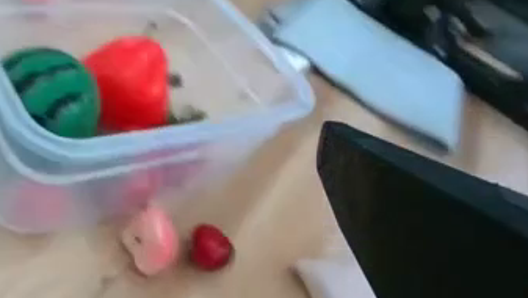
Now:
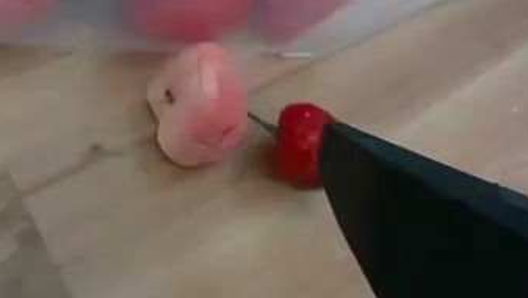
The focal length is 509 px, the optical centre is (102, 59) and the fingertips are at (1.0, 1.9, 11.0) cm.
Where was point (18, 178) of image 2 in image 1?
out of view
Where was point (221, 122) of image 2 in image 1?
[168, 249]
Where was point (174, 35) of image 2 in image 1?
[130, 202]
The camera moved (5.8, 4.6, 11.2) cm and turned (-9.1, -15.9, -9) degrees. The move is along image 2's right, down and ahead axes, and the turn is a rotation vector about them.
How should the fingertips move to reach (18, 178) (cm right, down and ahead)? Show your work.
Match in image 1: out of view, so can't triangulate
Depth: about 12.2 cm
Right of the camera = (x - centre x) * depth / focal length = (18 - 102) * 12.2 / 509 = -2.0 cm
Down from the camera = (y - centre y) * depth / focal length = (178 - 59) * 12.2 / 509 = 2.9 cm
From the fingertips = (right, down, depth) - fingertips = (-2.0, 2.9, 12.2) - (1.0, 1.9, 11.0) = (-3.0, 1.0, 1.2) cm
Would the fingertips close on that exact spot? maybe
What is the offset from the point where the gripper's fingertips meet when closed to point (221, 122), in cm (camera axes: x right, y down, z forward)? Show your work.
Match in image 1: (168, 249)
Lens distortion: small
Corrected for the turn = (168, 249) rotated by (9.1, 15.9, 9) degrees = (288, 190)
Parallax in y = 190 - 122 = 68 px
Pixels from centre = 190 - 59 = 131 px
Depth = (focal length * move down - pixels from centre * move ahead) / parallax = (509 * 4.6 - 131 * 11.2) / 68 = (2341.4 - 1467.2) / 68 = 874.2 / 68 = 12.9 cm
Right of the camera = (x - centre x) * depth / focal length = (221 - 102) * 12.9 / 509 = 3.0 cm
Down from the camera = (y - centre y) * depth / focal length = (122 - 59) * 12.9 / 509 = 1.6 cm
From the fingertips = (right, down, depth) - fingertips = (3.0, 1.6, 12.9) - (1.0, 1.9, 11.0) = (2.0, -0.3, 1.9) cm
Would the fingertips close on that exact spot? no
